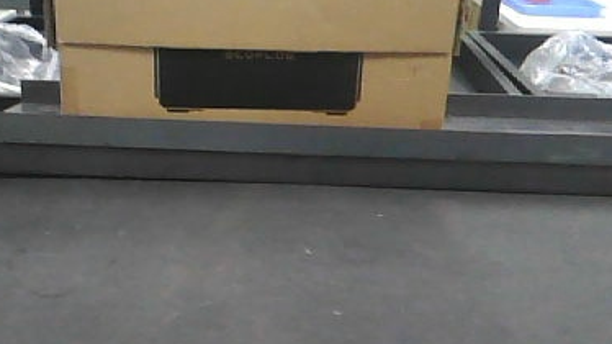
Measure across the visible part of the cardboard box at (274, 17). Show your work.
Actual size ≈ 46.1 cm
Edge pixels: (50, 8), (457, 25)
Size in pixels = √((457 - 50)² + (25 - 8)²) = 407 px
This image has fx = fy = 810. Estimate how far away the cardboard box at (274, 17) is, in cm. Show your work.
Depth = focal length × actual size / size in pixels = 810 × 46.1 / 407 = 91.7 cm
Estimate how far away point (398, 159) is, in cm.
96.8
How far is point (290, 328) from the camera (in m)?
0.701
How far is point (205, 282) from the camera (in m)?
0.768
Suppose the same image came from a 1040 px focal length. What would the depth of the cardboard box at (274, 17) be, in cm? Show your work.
Depth = focal length × actual size / size in pixels = 1040 × 46.1 / 407 = 117.8 cm
